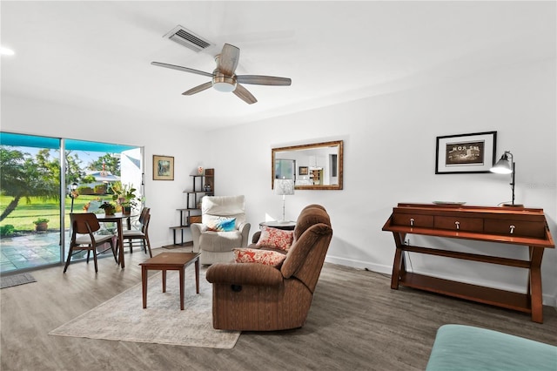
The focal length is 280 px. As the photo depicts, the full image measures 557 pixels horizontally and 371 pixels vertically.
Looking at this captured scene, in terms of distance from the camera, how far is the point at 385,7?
2072 millimetres

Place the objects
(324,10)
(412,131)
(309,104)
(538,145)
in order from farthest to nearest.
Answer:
(309,104) → (412,131) → (538,145) → (324,10)

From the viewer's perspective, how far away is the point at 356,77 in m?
3.39

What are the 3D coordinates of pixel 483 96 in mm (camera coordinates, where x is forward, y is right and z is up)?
(3250, 2362, 1028)

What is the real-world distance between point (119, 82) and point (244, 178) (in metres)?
2.82

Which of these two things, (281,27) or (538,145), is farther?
(538,145)

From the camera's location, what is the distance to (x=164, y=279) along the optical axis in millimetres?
3205

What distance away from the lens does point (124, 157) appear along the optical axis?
5.29m

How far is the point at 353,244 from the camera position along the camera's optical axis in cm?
429

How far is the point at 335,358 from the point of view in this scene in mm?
2070

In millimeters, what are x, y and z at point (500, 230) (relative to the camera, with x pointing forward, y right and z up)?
(2746, 2165, -436)

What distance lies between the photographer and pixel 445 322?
2607mm

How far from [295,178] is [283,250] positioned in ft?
5.67

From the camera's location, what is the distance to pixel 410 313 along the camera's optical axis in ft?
9.09

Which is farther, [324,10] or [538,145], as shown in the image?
[538,145]

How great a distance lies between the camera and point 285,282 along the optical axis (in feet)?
7.58

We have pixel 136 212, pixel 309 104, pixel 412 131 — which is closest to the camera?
pixel 412 131

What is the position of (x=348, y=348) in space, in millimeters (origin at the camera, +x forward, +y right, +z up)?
(2191, 544, -1268)

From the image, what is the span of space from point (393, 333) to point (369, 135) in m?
2.64

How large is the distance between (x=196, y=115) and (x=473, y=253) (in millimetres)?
4658

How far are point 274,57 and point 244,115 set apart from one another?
240 cm

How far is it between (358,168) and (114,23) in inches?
132

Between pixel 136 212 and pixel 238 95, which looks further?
pixel 136 212
